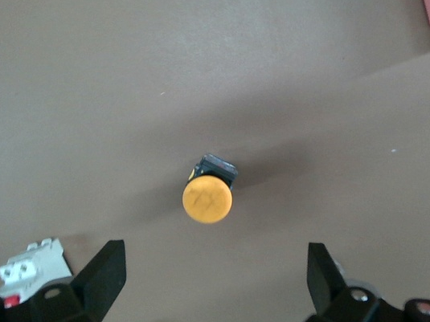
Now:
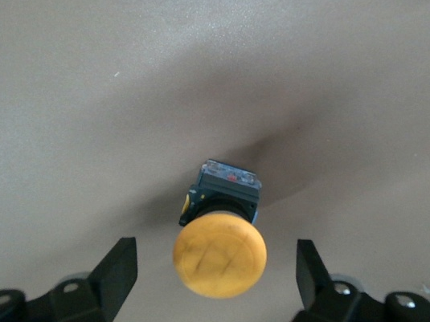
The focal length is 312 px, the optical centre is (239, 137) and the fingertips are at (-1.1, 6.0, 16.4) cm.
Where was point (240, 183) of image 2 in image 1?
[225, 169]
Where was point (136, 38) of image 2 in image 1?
[177, 75]
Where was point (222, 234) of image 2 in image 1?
[210, 186]
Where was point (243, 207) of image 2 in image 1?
[224, 181]
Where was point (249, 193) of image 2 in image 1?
[229, 175]
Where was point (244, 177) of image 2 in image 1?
[228, 167]
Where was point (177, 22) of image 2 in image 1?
[203, 69]
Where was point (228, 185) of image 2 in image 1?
[218, 168]
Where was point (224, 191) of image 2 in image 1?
[215, 171]
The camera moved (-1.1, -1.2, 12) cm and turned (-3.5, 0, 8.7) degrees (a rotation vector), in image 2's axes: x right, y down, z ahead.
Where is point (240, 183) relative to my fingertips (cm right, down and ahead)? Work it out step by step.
In image 1: (225, 169)
Lens distortion: small
Corrected for the turn = (225, 169) rotated by (3.5, 0, -8.7) degrees = (229, 152)
Shift in y = 152 - 183 = -31 px
Pixels from centre = 152 - 137 = 15 px
Depth = (focal length × move down - pixels from centre × move ahead) / shift = (312 × (-1.2) - 15 × 12) / (-31) = (-374.4 - 180) / (-31) = -554.4 / (-31) = 17.9 cm
Right of the camera = (x - centre x) × depth / focal length = (240 - 239) × 17.9 / 312 = 0.1 cm
Down from the camera = (y - centre y) × depth / focal length = (183 - 137) × 17.9 / 312 = 2.6 cm
From the fingertips = (right, down, depth) - fingertips = (0.1, 2.6, 17.9) - (-1.1, 6.0, 16.4) = (1.2, -3.4, 1.5) cm
Would closing now pinch that exact spot? no
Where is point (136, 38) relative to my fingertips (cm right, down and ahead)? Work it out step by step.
In image 1: (177, 75)
Lens distortion: small
Corrected for the turn = (177, 75) rotated by (3.5, 0, -8.7) degrees = (166, 65)
Shift in x = 166 - 136 = 30 px
Pixels from centre = 166 - 239 = -73 px
Depth = (focal length × move right - pixels from centre × move ahead) / shift = (312 × (-1.1) - (-73) × 12) / 30 = (-343.2 - (-876)) / 30 = 532.8 / 30 = 17.8 cm
Right of the camera = (x - centre x) × depth / focal length = (136 - 239) × 17.8 / 312 = -5.9 cm
Down from the camera = (y - centre y) × depth / focal length = (38 - 137) × 17.8 / 312 = -5.6 cm
From the fingertips = (right, down, depth) - fingertips = (-5.9, -5.6, 17.8) - (-1.1, 6.0, 16.4) = (-4.8, -11.6, 1.4) cm
Would closing now pinch that exact spot? no
